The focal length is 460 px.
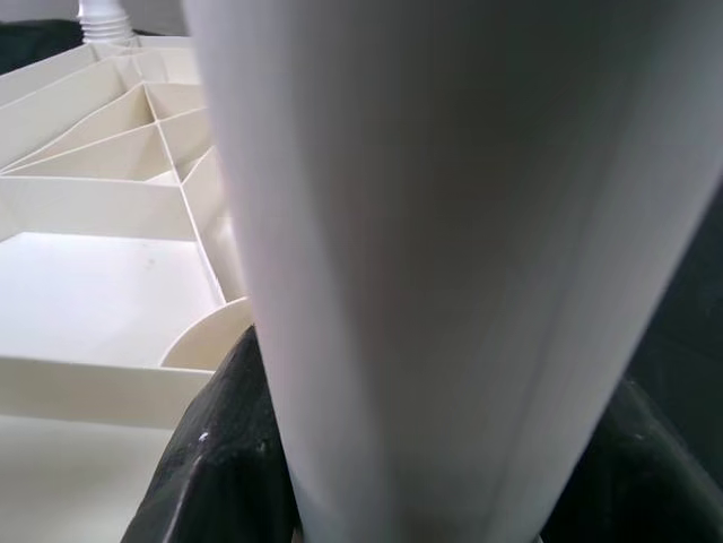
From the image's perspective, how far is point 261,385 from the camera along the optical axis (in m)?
0.063

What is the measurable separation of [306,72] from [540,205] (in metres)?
0.026

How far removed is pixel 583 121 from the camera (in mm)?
42

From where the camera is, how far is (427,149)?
4.3 cm

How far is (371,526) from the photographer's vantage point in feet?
0.189

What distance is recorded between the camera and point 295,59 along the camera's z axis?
0.140 feet

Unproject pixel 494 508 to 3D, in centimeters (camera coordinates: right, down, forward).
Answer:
(1.6, 3.0, 5.6)

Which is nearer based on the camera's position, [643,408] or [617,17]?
[617,17]

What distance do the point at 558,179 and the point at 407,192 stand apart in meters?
0.015

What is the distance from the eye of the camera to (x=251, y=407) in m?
0.060

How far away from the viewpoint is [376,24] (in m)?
0.039

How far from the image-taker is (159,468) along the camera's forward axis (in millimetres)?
56

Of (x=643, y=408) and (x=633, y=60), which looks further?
(x=643, y=408)

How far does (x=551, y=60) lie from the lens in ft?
0.130

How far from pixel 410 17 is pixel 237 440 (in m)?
0.051

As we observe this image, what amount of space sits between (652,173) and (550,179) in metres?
0.011

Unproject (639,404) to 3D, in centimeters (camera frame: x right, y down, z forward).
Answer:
(3.8, 1.9, 6.1)

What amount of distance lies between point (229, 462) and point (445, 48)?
5.1 cm

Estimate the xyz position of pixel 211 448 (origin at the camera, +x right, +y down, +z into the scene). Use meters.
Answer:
(-0.018, 0.023, 0.056)

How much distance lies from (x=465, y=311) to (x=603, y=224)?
0.017 meters
